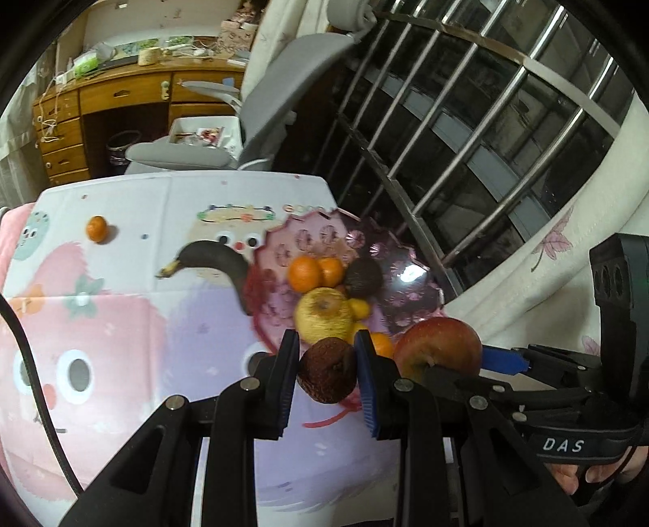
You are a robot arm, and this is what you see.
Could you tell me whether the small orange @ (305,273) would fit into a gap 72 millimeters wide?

Yes.

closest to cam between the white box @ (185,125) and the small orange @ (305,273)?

Depth-wise, of the white box @ (185,125) and the small orange @ (305,273), the nearer is the small orange.

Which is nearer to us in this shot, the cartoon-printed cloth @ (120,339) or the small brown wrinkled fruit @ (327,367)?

For the cartoon-printed cloth @ (120,339) versus the small brown wrinkled fruit @ (327,367), closer to the camera is the small brown wrinkled fruit.

